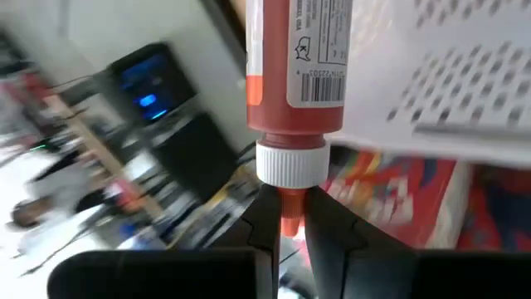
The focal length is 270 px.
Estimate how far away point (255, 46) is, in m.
0.078
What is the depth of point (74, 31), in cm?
313.7
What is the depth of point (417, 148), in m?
0.101
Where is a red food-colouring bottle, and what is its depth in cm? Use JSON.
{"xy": [297, 28], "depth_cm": 7.0}
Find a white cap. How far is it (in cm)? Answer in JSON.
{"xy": [290, 169], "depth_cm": 8.7}
